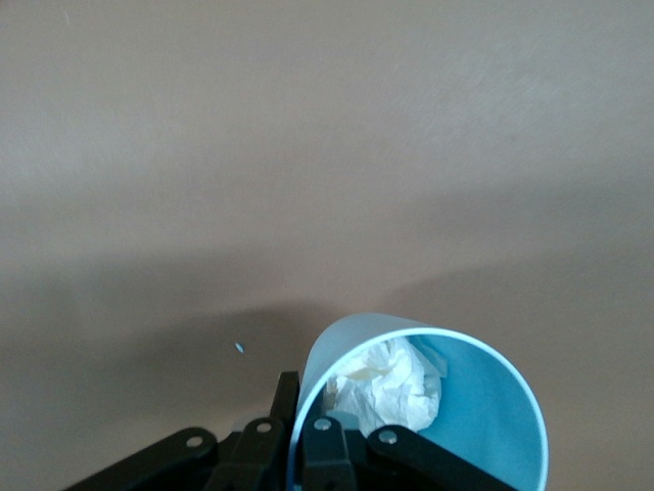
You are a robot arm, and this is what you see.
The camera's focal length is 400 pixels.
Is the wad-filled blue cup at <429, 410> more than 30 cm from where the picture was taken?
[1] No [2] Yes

[1] No

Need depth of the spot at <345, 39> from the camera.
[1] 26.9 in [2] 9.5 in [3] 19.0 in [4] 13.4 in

[2] 9.5 in

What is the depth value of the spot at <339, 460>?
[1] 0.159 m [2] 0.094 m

[2] 0.094 m

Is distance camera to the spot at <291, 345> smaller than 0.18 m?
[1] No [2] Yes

[1] No

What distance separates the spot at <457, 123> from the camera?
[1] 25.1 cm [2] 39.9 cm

[1] 25.1 cm

